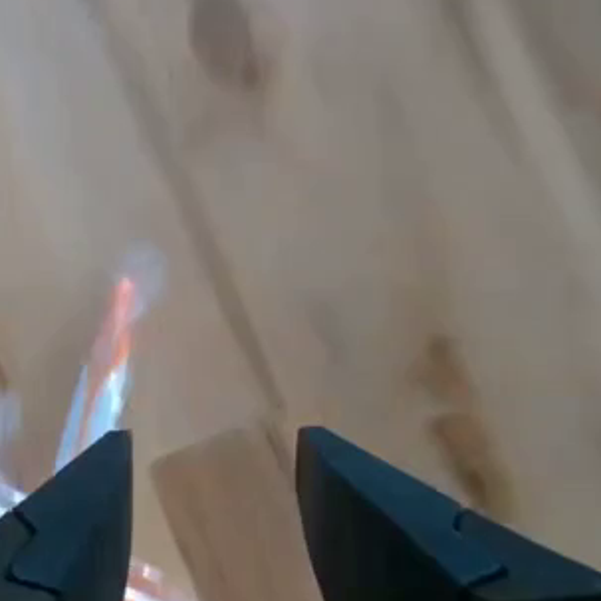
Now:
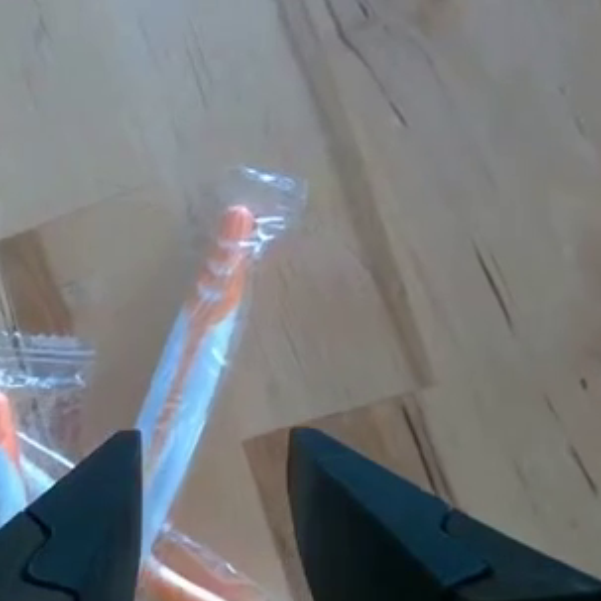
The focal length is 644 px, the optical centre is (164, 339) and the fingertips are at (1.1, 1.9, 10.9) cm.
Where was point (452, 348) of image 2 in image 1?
[296, 378]
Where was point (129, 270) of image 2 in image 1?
[46, 336]
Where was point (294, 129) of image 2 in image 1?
[161, 219]
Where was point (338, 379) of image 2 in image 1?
[209, 409]
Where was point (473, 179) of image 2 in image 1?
[300, 247]
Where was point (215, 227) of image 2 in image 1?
[107, 298]
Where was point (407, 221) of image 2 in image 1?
[253, 283]
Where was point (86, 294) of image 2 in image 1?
[15, 357]
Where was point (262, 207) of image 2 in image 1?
[141, 277]
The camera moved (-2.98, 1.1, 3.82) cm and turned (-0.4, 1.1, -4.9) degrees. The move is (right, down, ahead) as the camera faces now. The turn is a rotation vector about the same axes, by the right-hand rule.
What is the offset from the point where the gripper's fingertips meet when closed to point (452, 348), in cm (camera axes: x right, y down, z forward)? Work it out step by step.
In image 1: (296, 378)
Lens distortion: small
Without the rotation = (296, 378) rotated by (0.4, -1.1, 4.9) degrees = (280, 384)
Parallax in x = 280 − 452 = -172 px
Pixels from centre = 280 − 164 = 116 px
Depth = (focal length × move right − pixels from centre × move ahead) / parallax = (644 × (-2.98) − 116 × 3.82) / (-172) = (-1919.12 − 443.12) / (-172) = -2362.24 / (-172) = 13.7 cm
Right of the camera = (x − centre x) × depth / focal length = (452 − 164) × 13.7 / 644 = 6.1 cm
Down from the camera = (y − centre y) × depth / focal length = (348 − 339) × 13.7 / 644 = 0.2 cm
From the fingertips = (right, down, depth) − fingertips = (6.1, 0.2, 13.7) − (1.1, 1.9, 10.9) = (5.0, -1.7, 2.8) cm
Between the fingers? no
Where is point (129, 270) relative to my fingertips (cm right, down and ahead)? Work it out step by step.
In image 1: (46, 336)
Lens distortion: small
Without the rotation = (46, 336) rotated by (0.4, -1.1, 4.9) degrees = (34, 321)
Parallax in x = 34 − 129 = -95 px
Pixels from centre = 34 − 164 = -130 px
Depth = (focal length × move right − pixels from centre × move ahead) / parallax = (644 × (-2.98) − (-130) × 3.82) / (-95) = (-1919.12 − (-496.6)) / (-95) = -1422.52 / (-95) = 15.0 cm
Right of the camera = (x − centre x) × depth / focal length = (129 − 164) × 15.0 / 644 = -0.8 cm
Down from the camera = (y − centre y) × depth / focal length = (270 − 339) × 15.0 / 644 = -1.6 cm
From the fingertips = (right, down, depth) − fingertips = (-0.8, -1.6, 15.0) − (1.1, 1.9, 10.9) = (-1.9, -3.5, 4.1) cm
Between the fingers? no
